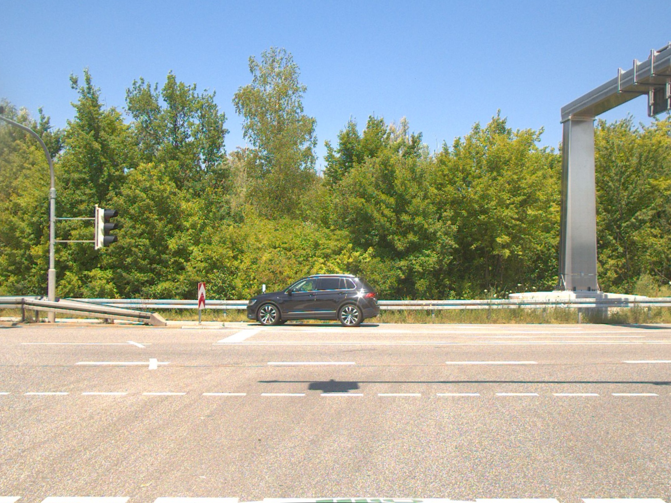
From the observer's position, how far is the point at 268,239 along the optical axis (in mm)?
30714

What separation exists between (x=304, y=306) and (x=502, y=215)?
351 inches

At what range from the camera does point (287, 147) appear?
3807 cm

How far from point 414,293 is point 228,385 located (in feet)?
62.2

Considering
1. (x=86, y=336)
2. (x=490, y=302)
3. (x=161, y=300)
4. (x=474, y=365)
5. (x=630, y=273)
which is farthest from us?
(x=630, y=273)

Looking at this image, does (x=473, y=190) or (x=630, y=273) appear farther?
(x=630, y=273)

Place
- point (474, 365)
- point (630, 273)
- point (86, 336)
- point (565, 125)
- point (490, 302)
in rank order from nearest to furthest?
1. point (474, 365)
2. point (86, 336)
3. point (490, 302)
4. point (565, 125)
5. point (630, 273)

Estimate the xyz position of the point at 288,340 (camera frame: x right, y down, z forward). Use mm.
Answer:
(-1040, 1899, 15112)

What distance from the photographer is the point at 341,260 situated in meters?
27.4

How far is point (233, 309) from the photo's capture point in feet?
91.4

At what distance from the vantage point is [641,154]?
30.8 m

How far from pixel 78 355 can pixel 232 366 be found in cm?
347

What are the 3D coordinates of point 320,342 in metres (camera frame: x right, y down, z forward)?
(-0.32, 1.88, 14.66)

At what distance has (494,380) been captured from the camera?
29.5 feet

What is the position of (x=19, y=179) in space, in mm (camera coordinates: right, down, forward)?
(-15557, -3371, 33285)

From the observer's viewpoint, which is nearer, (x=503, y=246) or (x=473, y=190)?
(x=473, y=190)

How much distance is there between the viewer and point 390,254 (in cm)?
2739

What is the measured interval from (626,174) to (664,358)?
20674mm

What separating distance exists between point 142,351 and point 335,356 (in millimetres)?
3740

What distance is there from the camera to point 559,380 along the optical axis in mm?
8972

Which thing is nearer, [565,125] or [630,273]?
[565,125]

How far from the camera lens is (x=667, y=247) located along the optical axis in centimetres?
3583

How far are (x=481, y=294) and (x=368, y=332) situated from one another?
1057 cm
